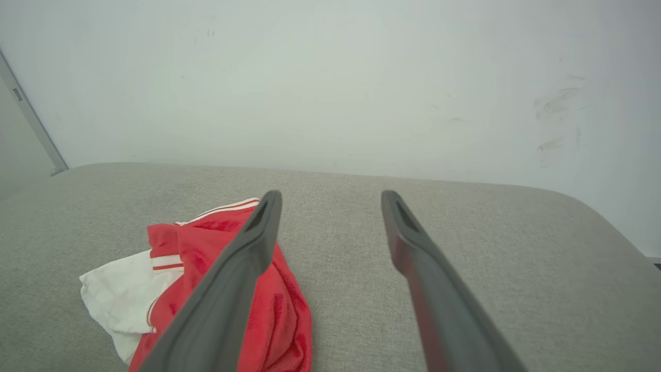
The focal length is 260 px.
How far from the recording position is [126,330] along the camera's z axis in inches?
8.47

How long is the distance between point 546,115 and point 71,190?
0.965m

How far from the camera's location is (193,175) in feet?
1.628

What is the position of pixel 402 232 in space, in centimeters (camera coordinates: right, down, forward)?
(2.4, 1.6, 8.3)

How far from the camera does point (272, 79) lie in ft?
1.897

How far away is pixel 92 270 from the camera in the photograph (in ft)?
0.897

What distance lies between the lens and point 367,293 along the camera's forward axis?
0.256 meters

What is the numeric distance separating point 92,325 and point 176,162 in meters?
0.604

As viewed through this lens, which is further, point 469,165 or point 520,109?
point 469,165

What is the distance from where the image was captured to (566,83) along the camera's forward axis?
47.9cm

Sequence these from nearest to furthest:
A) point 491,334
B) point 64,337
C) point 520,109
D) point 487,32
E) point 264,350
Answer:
point 491,334, point 264,350, point 64,337, point 487,32, point 520,109

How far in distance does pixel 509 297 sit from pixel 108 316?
0.400m

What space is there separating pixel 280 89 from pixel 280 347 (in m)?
0.535

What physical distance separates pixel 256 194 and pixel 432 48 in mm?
438

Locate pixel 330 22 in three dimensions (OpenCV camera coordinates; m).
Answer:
(0.003, -0.323, 0.503)

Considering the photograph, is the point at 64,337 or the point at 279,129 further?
the point at 279,129

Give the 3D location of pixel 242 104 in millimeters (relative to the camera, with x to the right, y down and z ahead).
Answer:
(-212, -195, 623)

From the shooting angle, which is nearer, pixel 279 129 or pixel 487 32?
pixel 487 32

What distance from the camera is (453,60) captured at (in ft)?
1.635

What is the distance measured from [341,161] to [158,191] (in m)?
0.402

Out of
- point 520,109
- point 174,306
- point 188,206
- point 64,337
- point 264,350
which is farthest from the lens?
point 520,109

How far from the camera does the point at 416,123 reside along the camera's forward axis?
572mm

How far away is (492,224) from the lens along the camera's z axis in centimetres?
34.4
